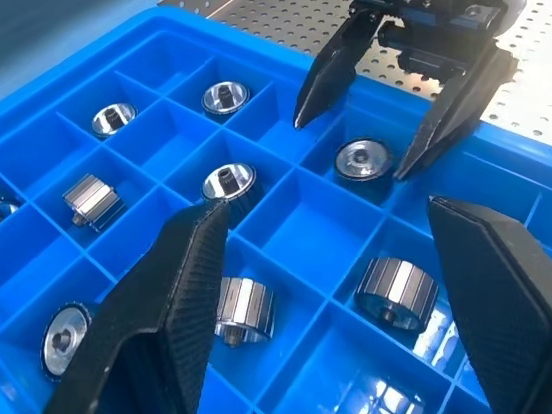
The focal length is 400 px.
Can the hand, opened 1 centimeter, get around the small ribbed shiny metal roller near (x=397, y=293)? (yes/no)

No.

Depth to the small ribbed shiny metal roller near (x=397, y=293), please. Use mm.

173 millimeters.

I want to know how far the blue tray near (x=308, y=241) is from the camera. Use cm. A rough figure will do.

22 centimeters.

